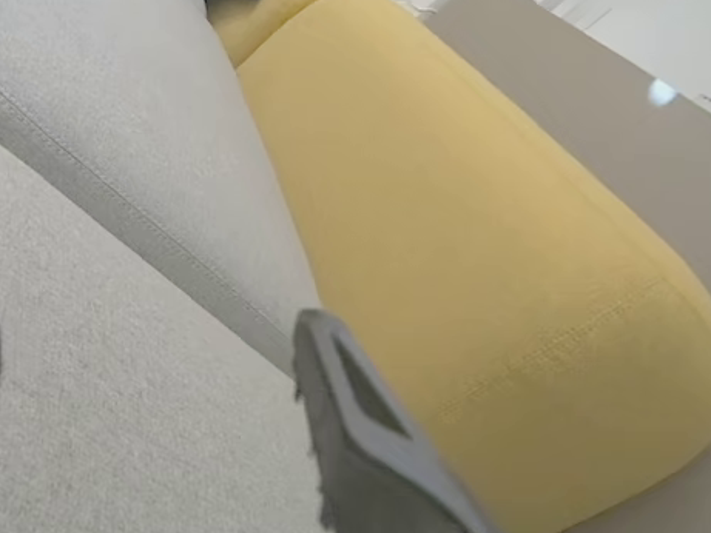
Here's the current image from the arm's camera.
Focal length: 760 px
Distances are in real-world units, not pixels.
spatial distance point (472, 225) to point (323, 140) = 40.2 cm
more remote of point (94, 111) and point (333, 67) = Point (333, 67)
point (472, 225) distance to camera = 96.7 cm
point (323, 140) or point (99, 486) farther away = Point (323, 140)
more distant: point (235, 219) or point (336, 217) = Point (336, 217)
